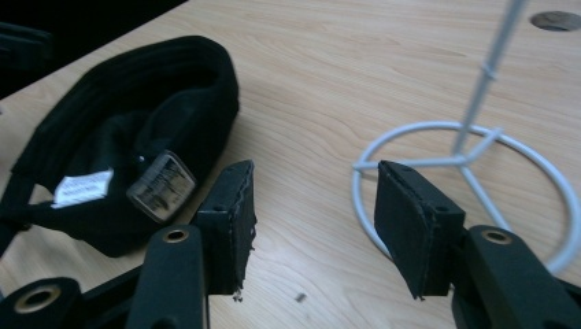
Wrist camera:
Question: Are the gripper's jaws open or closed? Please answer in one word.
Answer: Open

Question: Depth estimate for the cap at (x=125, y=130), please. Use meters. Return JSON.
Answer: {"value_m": 0.257}

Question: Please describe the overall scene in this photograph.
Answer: A pale, wood-grained surface is viewed past the two dark fingers of a gripper. A black fabric item with labels visible on its inside lies on the left, and a light-coloured wire stand with a circular base is on the right. A small round metallic-looking disc is visible near the upper right corner.

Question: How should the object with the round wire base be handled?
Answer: Grasp it gently by its upright rod and keep it level while lifting so that the base does not catch on anything.

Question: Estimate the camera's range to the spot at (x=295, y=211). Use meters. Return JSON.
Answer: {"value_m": 0.214}

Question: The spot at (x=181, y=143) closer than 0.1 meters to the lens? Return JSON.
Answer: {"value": false}

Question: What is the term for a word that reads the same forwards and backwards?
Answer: A palindrome

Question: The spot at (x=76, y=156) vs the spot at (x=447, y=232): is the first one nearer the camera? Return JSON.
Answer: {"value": false}

